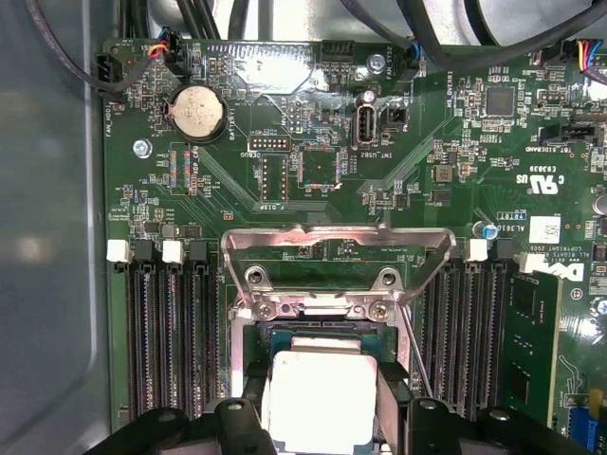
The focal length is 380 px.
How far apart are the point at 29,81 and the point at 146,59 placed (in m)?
0.037

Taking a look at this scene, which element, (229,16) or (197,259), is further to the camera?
(229,16)

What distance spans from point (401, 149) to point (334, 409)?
0.355ft

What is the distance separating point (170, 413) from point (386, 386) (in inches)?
2.76

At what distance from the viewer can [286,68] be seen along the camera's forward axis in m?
0.152

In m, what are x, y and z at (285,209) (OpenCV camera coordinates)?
(-0.007, -0.010, 0.157)

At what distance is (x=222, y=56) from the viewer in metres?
0.152

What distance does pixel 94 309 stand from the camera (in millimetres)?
152

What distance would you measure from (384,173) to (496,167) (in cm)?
4.8

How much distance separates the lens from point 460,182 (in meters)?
0.157

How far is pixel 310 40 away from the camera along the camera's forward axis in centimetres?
16.4

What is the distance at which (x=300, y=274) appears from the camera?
0.159 m

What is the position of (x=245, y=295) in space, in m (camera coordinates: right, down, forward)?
(-0.024, 0.027, 0.158)

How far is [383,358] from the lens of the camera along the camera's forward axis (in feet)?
0.529

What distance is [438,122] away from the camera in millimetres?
155

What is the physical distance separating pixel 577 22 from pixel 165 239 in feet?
0.600

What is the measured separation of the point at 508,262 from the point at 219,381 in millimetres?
129

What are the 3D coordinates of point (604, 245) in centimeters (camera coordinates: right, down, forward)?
(12.9, 0.6, 15.9)

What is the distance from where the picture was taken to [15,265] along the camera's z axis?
0.361ft
